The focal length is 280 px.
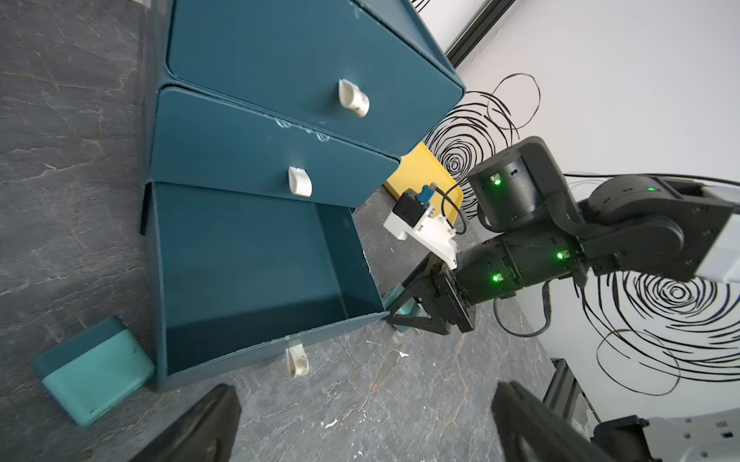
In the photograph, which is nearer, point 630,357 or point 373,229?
point 373,229

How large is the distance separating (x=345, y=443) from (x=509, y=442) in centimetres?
21.4

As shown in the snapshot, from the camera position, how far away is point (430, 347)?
383 mm

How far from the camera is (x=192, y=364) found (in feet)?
0.679

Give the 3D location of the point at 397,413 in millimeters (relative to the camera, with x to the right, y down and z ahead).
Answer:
(30, 187, 299)

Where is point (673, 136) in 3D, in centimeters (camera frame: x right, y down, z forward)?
(54.2, -15.8, 50.7)

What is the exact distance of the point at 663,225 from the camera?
0.196 metres

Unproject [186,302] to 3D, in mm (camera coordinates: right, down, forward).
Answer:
(-152, 56, 224)

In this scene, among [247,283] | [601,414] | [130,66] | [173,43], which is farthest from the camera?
[601,414]

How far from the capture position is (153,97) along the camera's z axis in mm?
149

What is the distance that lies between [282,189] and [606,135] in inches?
25.87

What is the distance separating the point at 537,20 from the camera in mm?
637

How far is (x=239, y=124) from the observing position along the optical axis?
0.552ft

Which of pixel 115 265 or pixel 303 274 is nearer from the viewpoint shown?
pixel 115 265

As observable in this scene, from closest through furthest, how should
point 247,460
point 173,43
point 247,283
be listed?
1. point 173,43
2. point 247,460
3. point 247,283

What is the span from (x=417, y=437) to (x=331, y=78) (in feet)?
1.099

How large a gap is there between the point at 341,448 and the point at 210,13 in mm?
303

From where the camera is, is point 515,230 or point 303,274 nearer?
point 515,230

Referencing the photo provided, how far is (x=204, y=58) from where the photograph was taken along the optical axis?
13.3 cm

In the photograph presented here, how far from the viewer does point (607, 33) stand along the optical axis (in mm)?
560

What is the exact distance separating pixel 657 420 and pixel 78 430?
1.737 ft

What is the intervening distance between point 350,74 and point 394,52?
0.093ft

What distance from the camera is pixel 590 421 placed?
0.571 meters
